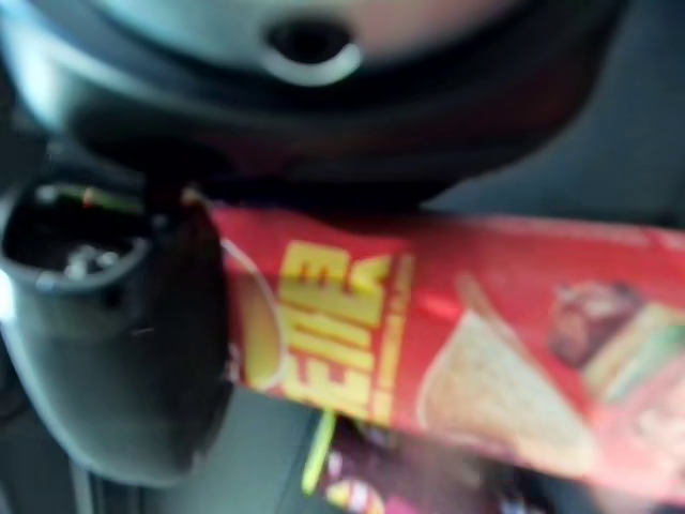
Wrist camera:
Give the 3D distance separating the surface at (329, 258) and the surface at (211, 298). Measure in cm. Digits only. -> 3.1
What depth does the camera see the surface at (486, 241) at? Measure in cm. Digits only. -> 8.6
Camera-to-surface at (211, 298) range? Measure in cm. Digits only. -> 8.0
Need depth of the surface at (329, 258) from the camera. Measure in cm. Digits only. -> 8.4
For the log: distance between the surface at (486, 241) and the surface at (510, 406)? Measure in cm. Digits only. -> 4.3
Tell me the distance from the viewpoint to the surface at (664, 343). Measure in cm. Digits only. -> 7.6
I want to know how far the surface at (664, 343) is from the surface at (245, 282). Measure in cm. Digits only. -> 10.3
